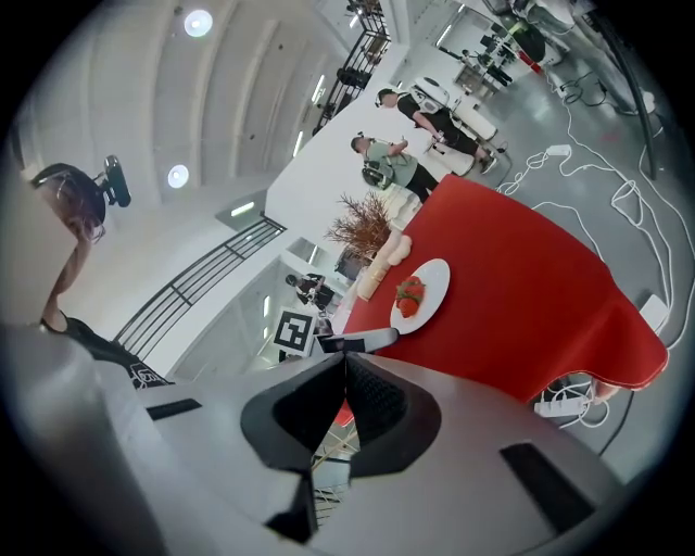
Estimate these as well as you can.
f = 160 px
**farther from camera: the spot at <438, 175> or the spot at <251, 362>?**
the spot at <251, 362>

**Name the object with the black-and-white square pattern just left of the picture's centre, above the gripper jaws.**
It is a fiducial marker.

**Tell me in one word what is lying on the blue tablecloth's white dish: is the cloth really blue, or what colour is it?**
Red

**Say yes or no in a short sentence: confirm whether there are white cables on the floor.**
Yes, white cables are lying on the floor.

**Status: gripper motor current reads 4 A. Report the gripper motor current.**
The gripper motor current is 4 A.

